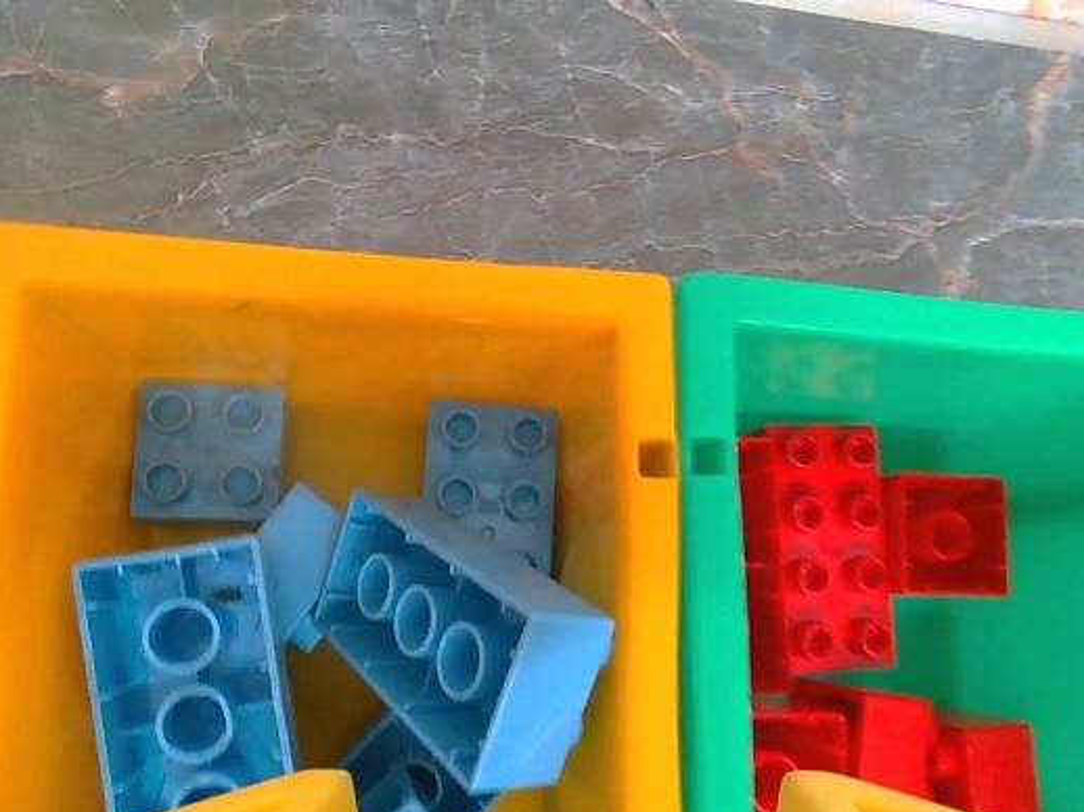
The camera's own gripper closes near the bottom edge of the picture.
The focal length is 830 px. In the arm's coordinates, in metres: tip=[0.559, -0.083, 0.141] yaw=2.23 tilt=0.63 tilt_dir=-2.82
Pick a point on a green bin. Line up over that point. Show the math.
Green bin: at (942, 319)
Going straight down, the gripper lands at: (507, 752)
Error right in the image: about 0.088 m
Error up in the image: about 0.079 m
Image right, in the arm's axes = (cos(yaw), sin(yaw)) = (cos(2.23), sin(2.23)) = (-0.612, 0.790)
Image up, in the arm's axes = (-sin(yaw), cos(yaw)) = (-0.790, -0.612)
Move = error right * image right + error up * image up = 0.088 * (-0.612, 0.790) + 0.079 * (-0.790, -0.612) = (-0.116, 0.021) m
Target = tip + move = (0.559, -0.083) + (-0.116, 0.021) = (0.443, -0.062) m
Length of the move = sqrt((-0.116)^2 + 0.021^2) = 0.118 m
Lined up already (within 0.02 m)? 0.118 >= 0.02, so no
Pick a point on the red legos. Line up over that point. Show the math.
Red legos: at (817, 553)
Going straight down, the gripper lands at: (507, 752)
Error right in the image: about 0.088 m
Error up in the image: about 0.037 m
Image right, in the arm's axes = (cos(yaw), sin(yaw)) = (cos(2.23), sin(2.23)) = (-0.612, 0.790)
Image up, in the arm's axes = (-sin(yaw), cos(yaw)) = (-0.790, -0.612)
Move = error right * image right + error up * image up = 0.088 * (-0.612, 0.790) + 0.037 * (-0.790, -0.612) = (-0.083, 0.047) m
Target = tip + move = (0.559, -0.083) + (-0.083, 0.047) = (0.476, -0.036) m
Length of the move = sqrt((-0.083)^2 + 0.047^2) = 0.095 m
Lined up already (within 0.02 m)? 0.095 >= 0.02, so no
